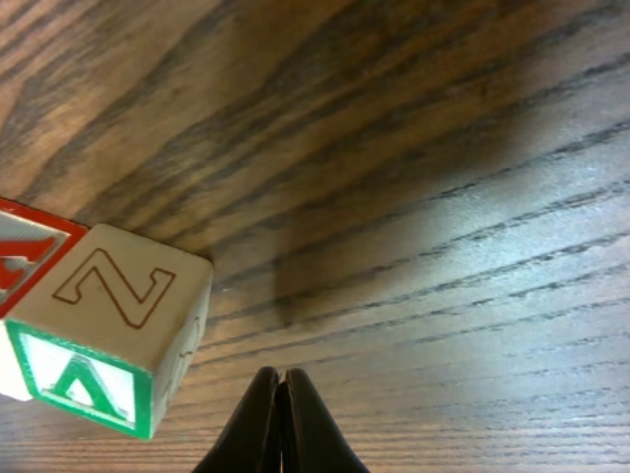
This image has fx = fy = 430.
I'd like the distance from the camera to point <47, 333>. 0.074 m
Is point <109, 300> less than 0.17 m away from where the picture was taken? Yes
Distance of point <306, 245> from the lens? 0.089 m
Guess how far point <368, 129> is from the lens. 0.072 m
What's the distance to point <152, 158> from the camera position? 0.083 m
How far is point <47, 333> to point <152, 158>? 0.038 m
Camera distance of point <277, 117>? 0.073 m
I need the actual distance from point <251, 335> to point <277, 117>, not the on-screen one. 0.060 m
